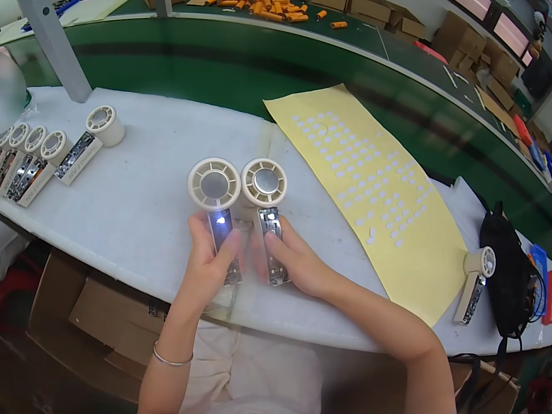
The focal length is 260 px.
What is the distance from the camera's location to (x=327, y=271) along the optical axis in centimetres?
29.1

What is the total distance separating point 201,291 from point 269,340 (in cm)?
31.6

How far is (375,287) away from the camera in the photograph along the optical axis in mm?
361

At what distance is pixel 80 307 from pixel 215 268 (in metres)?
0.901

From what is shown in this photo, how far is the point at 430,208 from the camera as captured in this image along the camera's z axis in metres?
0.436

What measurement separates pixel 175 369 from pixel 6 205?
17.09 inches

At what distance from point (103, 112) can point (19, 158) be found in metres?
0.210

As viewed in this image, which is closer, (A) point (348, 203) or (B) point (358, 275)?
(B) point (358, 275)

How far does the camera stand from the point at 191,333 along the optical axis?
0.275 m

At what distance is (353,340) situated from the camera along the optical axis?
0.321m

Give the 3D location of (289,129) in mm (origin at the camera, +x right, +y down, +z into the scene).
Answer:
(27, -136, 442)

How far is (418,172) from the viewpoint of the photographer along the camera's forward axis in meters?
0.468

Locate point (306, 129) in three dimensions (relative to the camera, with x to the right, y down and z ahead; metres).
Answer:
(0.058, -0.139, 0.449)

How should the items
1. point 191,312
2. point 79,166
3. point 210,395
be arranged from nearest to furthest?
point 191,312, point 79,166, point 210,395

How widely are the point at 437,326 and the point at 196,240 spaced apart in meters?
0.431

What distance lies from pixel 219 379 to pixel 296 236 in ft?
1.048

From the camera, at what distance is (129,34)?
675 mm

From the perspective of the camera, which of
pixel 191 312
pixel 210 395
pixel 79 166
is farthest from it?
pixel 210 395

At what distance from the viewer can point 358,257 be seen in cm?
37.2

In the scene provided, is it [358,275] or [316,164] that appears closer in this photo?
[358,275]

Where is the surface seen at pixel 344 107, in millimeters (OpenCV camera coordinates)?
(152, -208, 504)

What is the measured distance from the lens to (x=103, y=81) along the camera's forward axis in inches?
33.36
